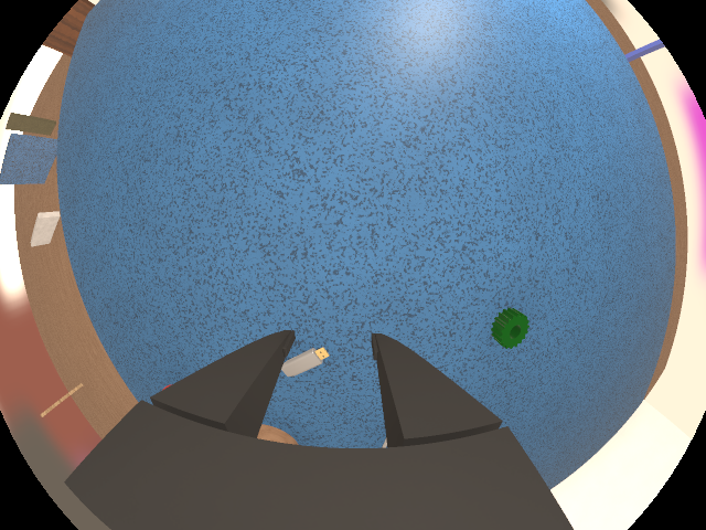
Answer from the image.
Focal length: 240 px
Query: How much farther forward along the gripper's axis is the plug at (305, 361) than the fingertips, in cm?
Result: 1.1 centimeters
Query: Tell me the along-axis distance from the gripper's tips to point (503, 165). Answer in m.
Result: 0.018 meters
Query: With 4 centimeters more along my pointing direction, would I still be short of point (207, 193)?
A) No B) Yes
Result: A) No
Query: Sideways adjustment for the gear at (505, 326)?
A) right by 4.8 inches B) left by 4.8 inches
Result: A) right by 4.8 inches
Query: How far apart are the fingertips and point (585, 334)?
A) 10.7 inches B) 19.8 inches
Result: A) 10.7 inches
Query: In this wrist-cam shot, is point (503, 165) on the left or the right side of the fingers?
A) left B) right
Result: B) right
